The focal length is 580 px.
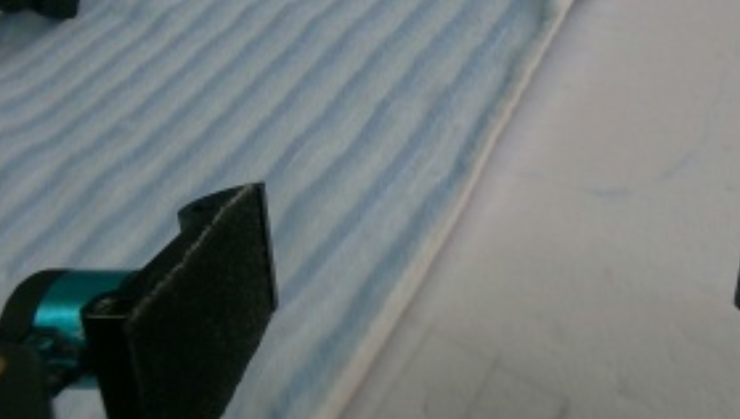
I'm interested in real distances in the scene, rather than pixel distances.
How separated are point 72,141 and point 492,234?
166mm

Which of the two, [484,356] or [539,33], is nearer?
[484,356]

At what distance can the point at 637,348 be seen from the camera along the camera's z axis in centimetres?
13.7

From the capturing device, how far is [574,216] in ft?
0.540

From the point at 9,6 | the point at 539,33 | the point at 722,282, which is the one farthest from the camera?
the point at 9,6

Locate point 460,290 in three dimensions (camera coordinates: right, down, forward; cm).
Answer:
(2.5, 2.2, 15.9)

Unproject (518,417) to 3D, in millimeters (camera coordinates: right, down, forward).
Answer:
(36, 50, 135)

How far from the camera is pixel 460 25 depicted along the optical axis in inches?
9.06

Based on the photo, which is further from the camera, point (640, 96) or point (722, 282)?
point (640, 96)

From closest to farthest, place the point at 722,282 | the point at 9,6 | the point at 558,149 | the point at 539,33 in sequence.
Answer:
1. the point at 722,282
2. the point at 558,149
3. the point at 539,33
4. the point at 9,6

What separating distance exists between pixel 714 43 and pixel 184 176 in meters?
0.196

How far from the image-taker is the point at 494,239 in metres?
0.166

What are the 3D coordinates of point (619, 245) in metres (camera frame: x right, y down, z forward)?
(0.070, 0.010, 0.155)

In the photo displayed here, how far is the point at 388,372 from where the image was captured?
0.150 metres

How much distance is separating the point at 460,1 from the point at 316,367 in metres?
0.164

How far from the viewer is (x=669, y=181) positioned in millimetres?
164

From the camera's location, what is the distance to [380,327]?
0.518 feet

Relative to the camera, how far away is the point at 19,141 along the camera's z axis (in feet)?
0.792

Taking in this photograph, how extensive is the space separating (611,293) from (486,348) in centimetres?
3.7

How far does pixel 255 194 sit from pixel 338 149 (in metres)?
0.101

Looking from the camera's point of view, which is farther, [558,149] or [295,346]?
[558,149]

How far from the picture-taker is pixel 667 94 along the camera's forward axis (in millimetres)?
184

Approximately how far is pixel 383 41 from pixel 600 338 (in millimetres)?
147
